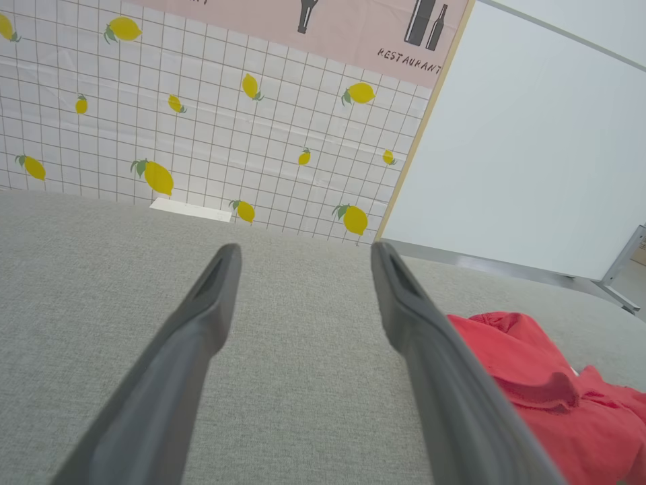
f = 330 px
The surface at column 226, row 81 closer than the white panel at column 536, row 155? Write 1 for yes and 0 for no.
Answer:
1
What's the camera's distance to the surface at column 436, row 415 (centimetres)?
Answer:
6.6 centimetres.
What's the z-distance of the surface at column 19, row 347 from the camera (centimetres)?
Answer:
20.5 centimetres.
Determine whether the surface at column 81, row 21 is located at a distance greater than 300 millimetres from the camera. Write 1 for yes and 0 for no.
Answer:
1
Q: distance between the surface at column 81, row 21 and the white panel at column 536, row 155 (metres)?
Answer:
1.358 metres.
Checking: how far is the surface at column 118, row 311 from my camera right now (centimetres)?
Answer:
25.5 centimetres.
